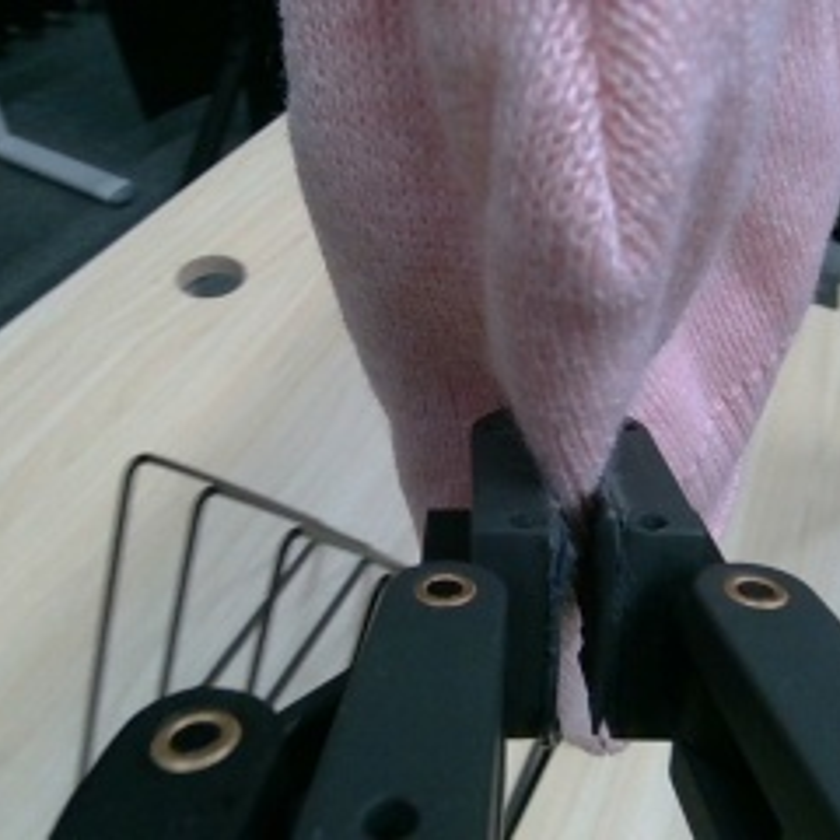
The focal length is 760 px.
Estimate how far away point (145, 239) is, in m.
0.583
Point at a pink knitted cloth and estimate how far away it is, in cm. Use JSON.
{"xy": [575, 159], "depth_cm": 7.9}
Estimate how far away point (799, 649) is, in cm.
6.4
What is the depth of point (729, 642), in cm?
6.6
